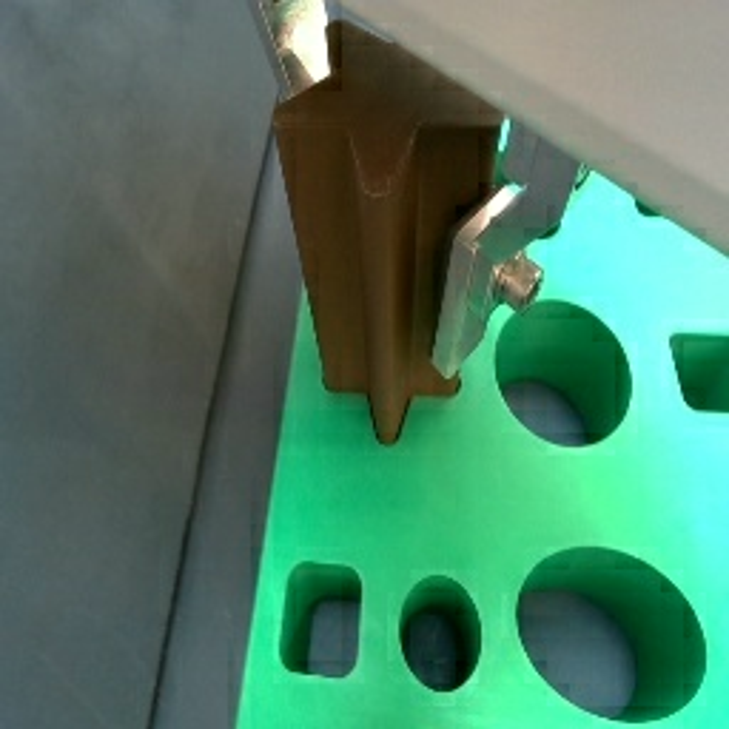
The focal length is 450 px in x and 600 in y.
How far does point (425, 123) lie from the point of view of this shot? Use mm. Just the number. -> 103
How far does point (112, 693) lie from the point of view of this shot? Use mm. Just the number. -> 175
How far does point (306, 454) lie from the point of view of this shot? Use mm. Just the number. -> 175
How far does point (351, 528) lie from the point of view of this shot? Use mm. Just the number. -> 161
How far does point (425, 214) lie from the point of view of this shot? Use mm. Just the number. -> 119
